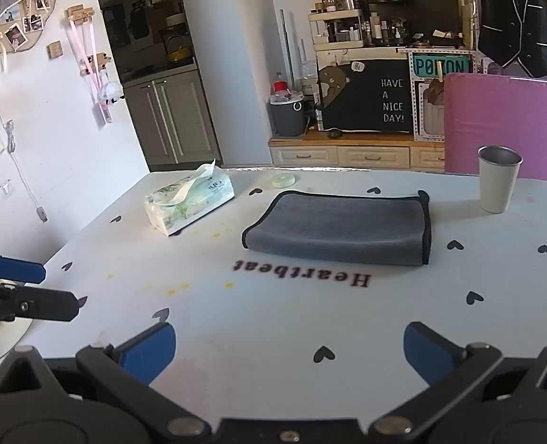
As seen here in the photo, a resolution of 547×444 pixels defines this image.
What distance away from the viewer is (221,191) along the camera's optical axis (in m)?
0.73

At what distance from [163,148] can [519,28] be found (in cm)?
279.5

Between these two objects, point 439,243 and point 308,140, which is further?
point 308,140

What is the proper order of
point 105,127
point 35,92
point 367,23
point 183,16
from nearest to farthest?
point 35,92 → point 105,127 → point 367,23 → point 183,16

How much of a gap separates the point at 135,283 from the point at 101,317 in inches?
3.45

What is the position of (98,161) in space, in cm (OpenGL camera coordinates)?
(-70.6, 25.0, -128.8)

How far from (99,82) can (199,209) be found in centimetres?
92.0

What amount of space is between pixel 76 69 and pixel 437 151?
6.546 ft

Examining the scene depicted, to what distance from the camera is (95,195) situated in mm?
1287

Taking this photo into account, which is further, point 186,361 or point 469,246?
point 469,246

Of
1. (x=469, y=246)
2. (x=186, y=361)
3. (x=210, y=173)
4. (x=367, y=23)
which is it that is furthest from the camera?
(x=367, y=23)

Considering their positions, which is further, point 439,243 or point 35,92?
point 35,92

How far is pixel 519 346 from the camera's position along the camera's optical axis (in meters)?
0.32

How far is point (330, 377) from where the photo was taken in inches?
14.26

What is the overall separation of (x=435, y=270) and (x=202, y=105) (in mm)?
2419

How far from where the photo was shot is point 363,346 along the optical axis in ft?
1.27

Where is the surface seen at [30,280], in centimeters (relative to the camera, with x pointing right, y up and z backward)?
(-21.4, -4.9, -25.3)

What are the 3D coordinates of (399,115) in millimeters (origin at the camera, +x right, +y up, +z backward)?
(788, 682, -2057)

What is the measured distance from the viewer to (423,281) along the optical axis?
0.45 m

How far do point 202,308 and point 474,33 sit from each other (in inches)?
77.91

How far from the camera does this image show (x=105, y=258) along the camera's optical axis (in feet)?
2.18

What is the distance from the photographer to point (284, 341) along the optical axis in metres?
0.42

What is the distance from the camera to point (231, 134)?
2567mm
